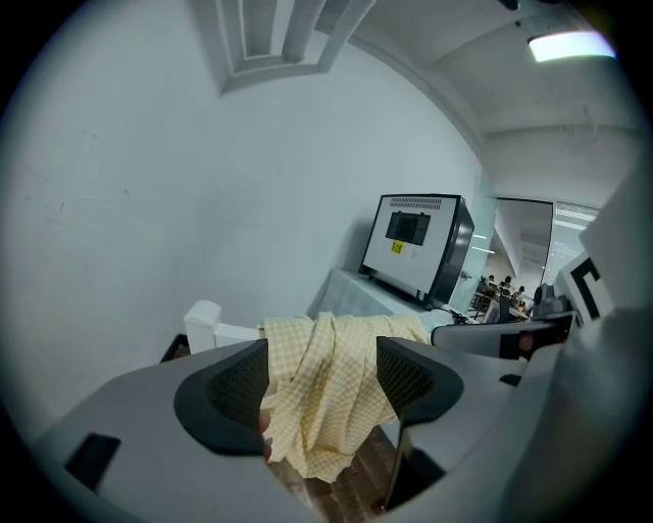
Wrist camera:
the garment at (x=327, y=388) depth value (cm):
11.2
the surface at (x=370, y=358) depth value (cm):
13.6
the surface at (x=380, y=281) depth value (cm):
81.9
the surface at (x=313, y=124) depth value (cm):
70.0
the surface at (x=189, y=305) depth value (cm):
72.7
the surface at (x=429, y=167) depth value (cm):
100.9
